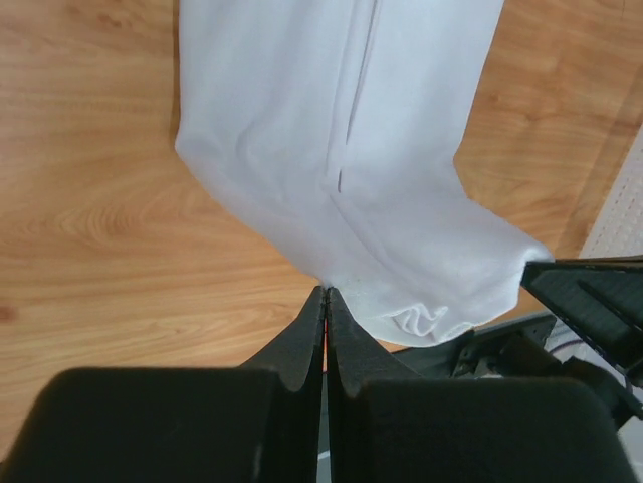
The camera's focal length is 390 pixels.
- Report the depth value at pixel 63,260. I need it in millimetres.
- Pixel 63,260 has a depth from the camera of 218 mm.
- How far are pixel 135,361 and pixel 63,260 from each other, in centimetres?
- The segment joining pixel 135,361 and pixel 63,260 has a length of 9.0 cm.
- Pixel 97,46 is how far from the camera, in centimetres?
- Pixel 97,46 sits 18.2 cm from the camera.
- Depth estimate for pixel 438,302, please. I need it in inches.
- Pixel 438,302 is at a depth of 8.7 in.
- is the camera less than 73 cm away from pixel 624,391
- Yep
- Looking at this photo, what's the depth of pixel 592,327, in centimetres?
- Pixel 592,327 sits 23.2 cm from the camera.
